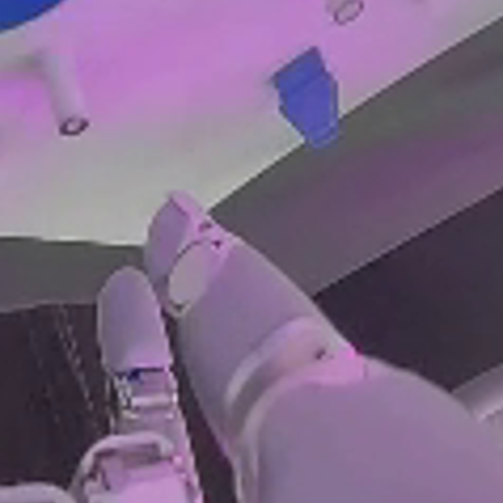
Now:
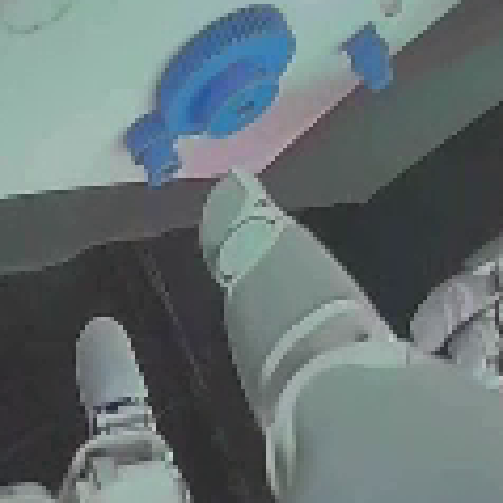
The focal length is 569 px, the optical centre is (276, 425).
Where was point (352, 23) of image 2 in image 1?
[286, 39]
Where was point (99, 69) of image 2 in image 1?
out of view
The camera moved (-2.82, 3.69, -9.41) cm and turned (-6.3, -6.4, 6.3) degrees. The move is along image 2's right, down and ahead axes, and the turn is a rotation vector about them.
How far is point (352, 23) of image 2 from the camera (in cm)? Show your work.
Match in image 1: (286, 39)
Lens distortion: too large to triangulate
Estimated depth ≈ 25.2 cm
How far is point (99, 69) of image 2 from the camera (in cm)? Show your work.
Match in image 1: out of view, so can't triangulate
Estimated depth ≈ 17.8 cm
